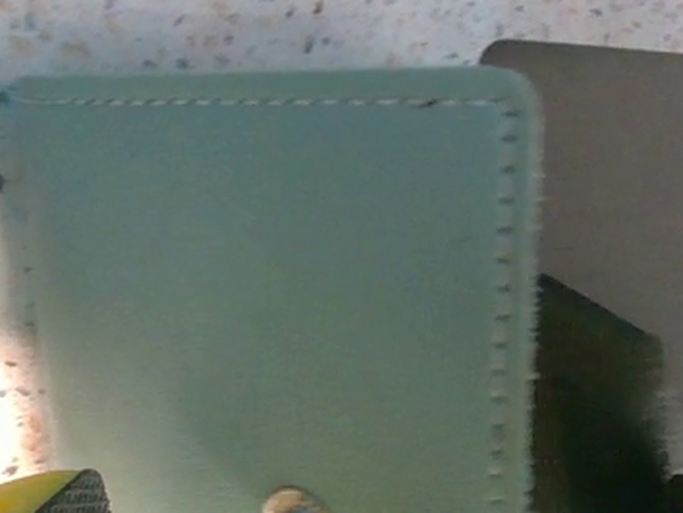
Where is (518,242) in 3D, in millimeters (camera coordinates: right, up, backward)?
(17, 1, -71)

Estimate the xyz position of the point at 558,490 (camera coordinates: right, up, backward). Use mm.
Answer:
(26, -28, -90)

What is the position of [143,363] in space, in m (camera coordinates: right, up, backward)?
(-0.026, -0.014, -0.100)

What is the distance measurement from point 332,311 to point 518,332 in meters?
0.020

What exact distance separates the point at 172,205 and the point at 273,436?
0.099ft

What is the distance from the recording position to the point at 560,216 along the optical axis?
0.271 feet

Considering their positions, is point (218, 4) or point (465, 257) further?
point (218, 4)

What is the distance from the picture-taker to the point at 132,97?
0.092 meters

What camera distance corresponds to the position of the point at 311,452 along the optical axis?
8.8 cm

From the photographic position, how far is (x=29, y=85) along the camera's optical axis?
107 mm

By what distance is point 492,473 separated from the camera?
78mm

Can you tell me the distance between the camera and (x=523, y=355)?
7.4 centimetres

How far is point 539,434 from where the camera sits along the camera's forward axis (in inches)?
3.49

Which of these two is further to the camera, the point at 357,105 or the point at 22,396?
the point at 22,396

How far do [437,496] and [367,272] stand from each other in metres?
0.025

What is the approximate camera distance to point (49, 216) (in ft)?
0.344

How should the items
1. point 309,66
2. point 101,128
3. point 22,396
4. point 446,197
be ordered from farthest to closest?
point 309,66
point 22,396
point 101,128
point 446,197

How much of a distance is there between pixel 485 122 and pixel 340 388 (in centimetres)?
3.3

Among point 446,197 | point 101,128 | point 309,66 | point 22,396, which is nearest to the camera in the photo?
point 446,197

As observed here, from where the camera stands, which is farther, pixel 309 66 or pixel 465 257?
pixel 309 66

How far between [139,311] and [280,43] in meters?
0.062

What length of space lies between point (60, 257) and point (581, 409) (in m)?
0.072

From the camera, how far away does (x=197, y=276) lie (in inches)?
3.58
